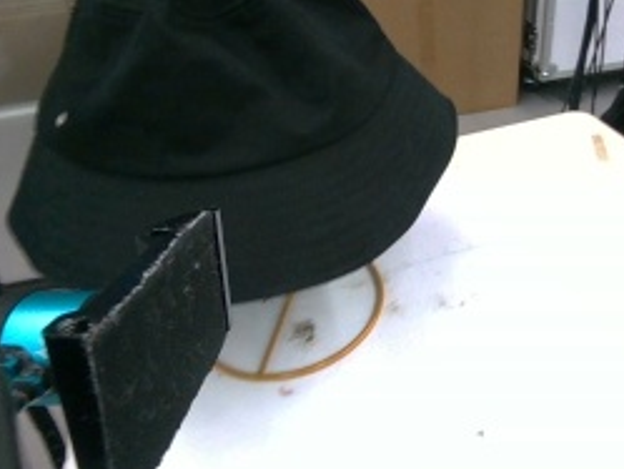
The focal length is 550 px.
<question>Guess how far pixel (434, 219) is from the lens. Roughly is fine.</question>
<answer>520mm</answer>
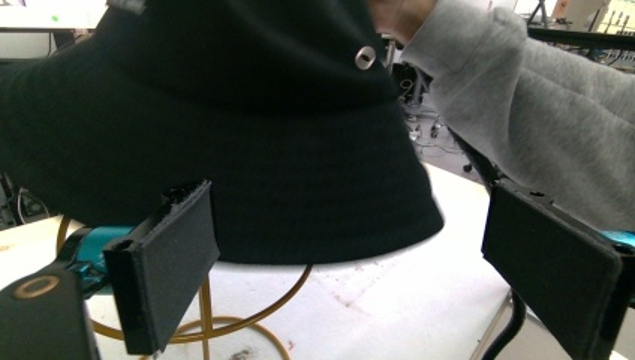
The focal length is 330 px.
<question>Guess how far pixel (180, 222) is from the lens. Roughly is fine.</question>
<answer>71mm</answer>
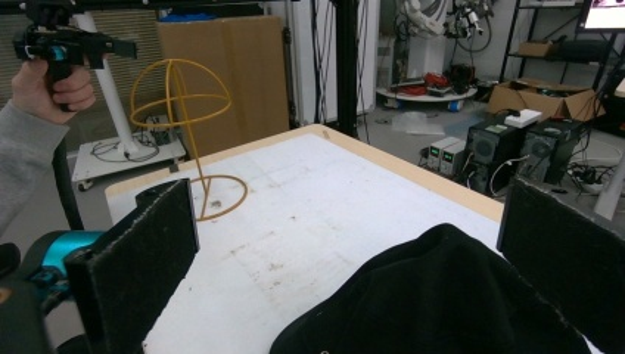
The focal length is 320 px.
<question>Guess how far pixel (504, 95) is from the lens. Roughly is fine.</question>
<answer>2539mm</answer>
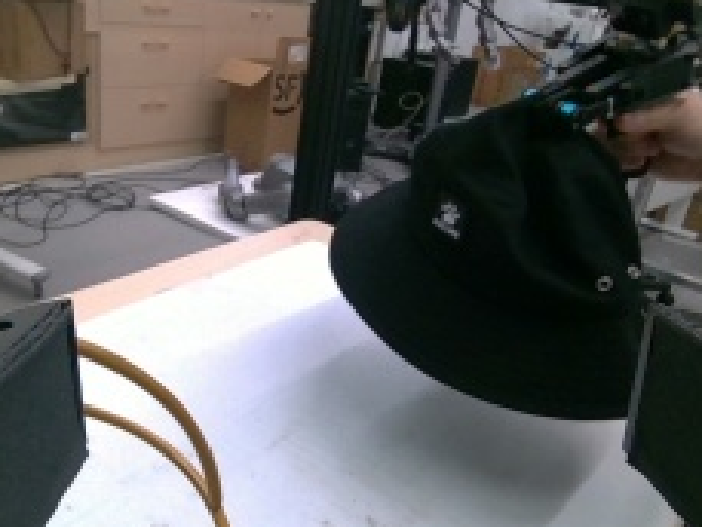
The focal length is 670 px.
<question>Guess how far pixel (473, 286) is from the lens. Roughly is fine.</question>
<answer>475mm</answer>
